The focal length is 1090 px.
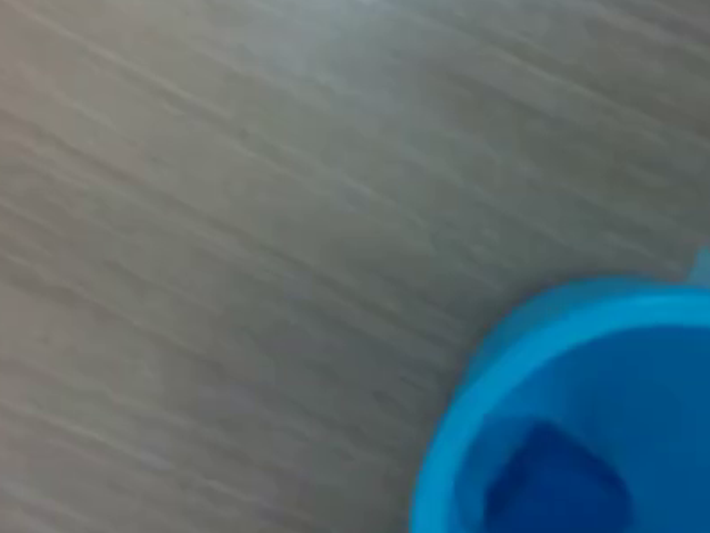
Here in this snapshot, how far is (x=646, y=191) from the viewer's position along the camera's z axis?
0.27 metres

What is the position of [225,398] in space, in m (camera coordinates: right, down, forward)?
(-0.034, 0.035, 0.291)

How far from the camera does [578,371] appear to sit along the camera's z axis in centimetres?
27.7

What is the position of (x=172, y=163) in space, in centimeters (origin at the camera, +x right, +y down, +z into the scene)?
(-4.7, -2.7, 28.2)

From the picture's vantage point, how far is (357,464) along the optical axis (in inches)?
11.47

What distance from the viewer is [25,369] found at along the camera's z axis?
294mm

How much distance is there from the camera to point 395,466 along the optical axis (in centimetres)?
29.1

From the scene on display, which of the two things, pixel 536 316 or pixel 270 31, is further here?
pixel 270 31

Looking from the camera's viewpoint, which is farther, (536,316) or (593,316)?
(536,316)

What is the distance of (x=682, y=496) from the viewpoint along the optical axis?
0.919 ft

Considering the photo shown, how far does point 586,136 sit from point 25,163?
143mm

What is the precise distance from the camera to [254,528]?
11.66 inches

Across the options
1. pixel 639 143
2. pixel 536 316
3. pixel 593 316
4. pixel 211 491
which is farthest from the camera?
pixel 211 491

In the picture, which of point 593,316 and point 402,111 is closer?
point 593,316

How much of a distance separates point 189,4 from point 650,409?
15.6cm

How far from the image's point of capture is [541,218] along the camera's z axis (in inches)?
10.91

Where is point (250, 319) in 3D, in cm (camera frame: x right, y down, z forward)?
(-2.7, 1.4, 28.7)

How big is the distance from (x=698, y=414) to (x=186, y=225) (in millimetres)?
140

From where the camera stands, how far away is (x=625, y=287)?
0.788ft

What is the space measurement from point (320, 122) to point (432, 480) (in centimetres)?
10.3

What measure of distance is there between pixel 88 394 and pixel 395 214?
0.09m

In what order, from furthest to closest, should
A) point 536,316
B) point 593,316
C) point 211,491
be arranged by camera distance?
point 211,491 > point 536,316 > point 593,316

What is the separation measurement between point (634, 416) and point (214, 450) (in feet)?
0.36
